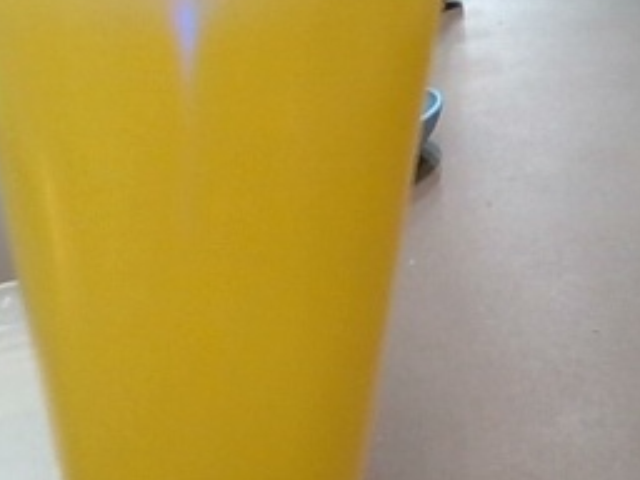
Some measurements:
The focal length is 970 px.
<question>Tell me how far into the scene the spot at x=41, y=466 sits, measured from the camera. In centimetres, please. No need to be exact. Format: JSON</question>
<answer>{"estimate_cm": 26}</answer>
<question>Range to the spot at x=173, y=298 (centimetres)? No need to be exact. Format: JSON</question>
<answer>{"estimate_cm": 7}</answer>
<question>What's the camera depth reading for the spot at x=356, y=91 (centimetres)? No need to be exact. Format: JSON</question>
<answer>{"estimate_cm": 7}</answer>
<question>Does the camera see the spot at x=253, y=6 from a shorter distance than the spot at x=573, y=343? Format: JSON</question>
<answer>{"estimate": true}</answer>
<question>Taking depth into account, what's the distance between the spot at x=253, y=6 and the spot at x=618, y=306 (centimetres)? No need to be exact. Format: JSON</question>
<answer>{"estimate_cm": 27}</answer>
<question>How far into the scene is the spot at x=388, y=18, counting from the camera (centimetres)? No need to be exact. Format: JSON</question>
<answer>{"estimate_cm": 7}</answer>
